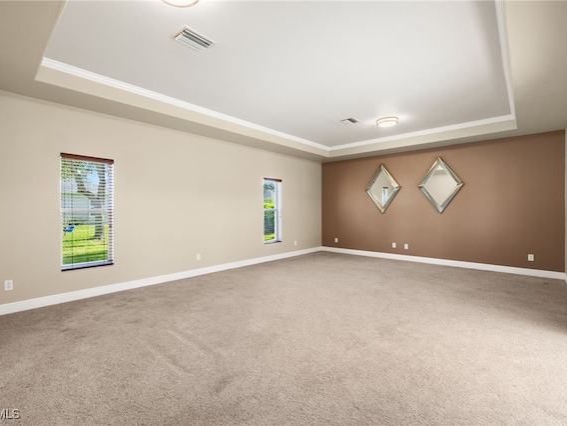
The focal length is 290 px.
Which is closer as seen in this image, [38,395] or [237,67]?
[38,395]

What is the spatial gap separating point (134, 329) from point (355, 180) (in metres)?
6.27

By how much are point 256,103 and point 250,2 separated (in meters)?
2.18

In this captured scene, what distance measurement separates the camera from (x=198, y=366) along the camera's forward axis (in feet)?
7.29

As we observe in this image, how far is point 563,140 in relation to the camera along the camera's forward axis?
518 cm

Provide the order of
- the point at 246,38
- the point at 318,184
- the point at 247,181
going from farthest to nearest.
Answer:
1. the point at 318,184
2. the point at 247,181
3. the point at 246,38

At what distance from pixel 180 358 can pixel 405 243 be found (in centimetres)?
592

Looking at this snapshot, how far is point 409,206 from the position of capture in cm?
692

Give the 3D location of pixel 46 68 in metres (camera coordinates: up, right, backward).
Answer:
(1.54, -2.54, -3.04)

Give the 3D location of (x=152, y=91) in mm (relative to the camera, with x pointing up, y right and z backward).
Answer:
(1652, -1792, -3934)

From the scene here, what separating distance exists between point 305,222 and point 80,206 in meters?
5.28

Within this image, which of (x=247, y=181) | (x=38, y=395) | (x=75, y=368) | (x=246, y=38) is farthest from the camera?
(x=247, y=181)

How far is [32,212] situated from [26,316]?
1208 millimetres

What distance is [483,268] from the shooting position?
5983 millimetres

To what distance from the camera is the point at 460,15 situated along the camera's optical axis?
251cm

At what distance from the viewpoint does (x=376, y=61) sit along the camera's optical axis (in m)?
3.23

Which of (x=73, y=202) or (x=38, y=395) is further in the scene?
(x=73, y=202)

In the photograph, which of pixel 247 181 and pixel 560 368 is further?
pixel 247 181

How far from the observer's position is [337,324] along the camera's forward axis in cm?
312

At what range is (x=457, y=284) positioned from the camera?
481 cm

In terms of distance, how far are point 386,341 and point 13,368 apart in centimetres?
303

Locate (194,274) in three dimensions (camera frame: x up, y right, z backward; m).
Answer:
(-1.10, -1.61, -5.21)

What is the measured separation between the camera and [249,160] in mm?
6320
